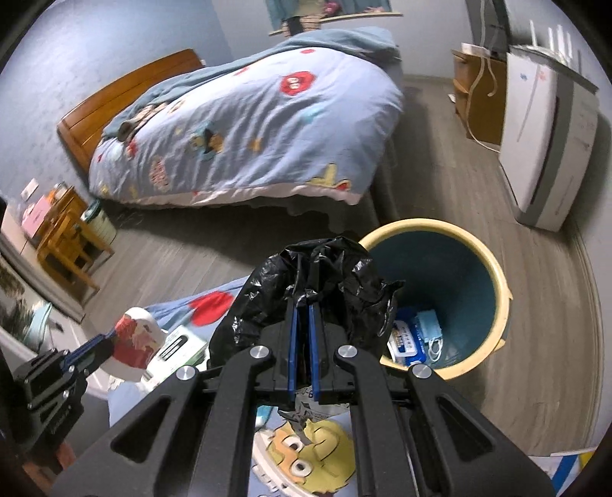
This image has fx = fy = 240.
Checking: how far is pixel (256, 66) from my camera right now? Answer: 0.497 metres.
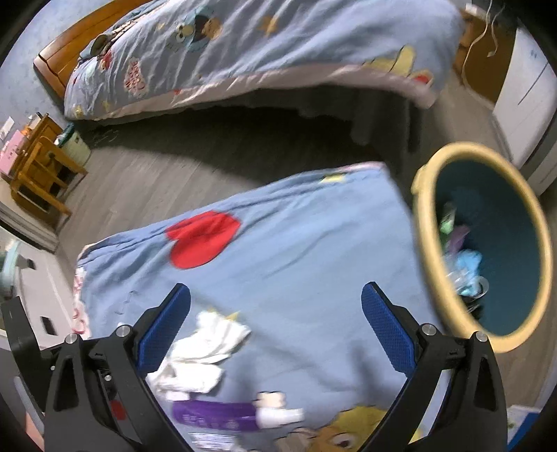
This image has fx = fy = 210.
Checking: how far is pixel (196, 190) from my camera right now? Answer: 0.583 metres.
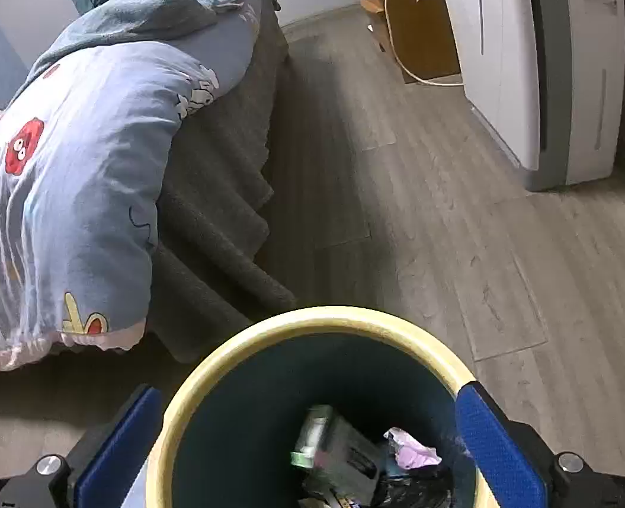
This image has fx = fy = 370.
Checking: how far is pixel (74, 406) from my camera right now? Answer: 0.667 metres.
